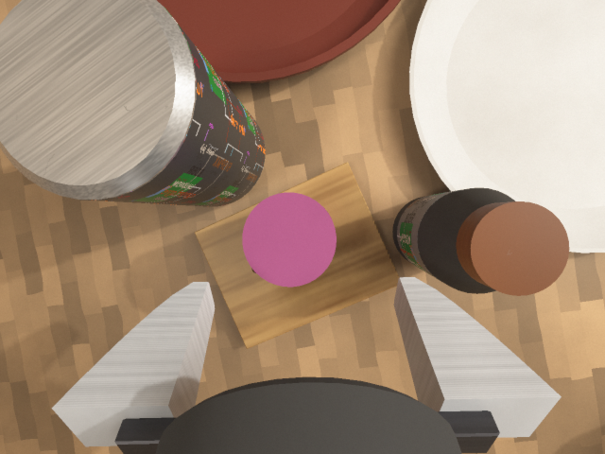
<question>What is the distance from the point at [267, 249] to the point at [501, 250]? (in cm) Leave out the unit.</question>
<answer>8.5</answer>
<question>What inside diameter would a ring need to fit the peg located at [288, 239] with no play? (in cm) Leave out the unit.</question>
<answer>3.9</answer>
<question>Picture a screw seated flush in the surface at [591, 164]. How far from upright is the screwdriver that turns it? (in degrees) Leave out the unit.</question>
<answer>0</answer>
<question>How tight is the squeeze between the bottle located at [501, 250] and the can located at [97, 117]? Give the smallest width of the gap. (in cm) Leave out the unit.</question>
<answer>8.6</answer>
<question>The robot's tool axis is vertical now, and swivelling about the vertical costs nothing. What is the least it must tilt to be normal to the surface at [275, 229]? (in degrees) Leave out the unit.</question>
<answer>0</answer>
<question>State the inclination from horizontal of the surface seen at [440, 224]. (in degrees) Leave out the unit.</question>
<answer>67</answer>
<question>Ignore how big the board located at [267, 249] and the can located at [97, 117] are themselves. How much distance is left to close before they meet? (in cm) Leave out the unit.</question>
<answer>0.7</answer>
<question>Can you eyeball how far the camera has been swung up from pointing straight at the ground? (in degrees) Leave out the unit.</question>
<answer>5</answer>
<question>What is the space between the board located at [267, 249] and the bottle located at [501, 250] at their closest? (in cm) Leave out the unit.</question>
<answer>0.6</answer>
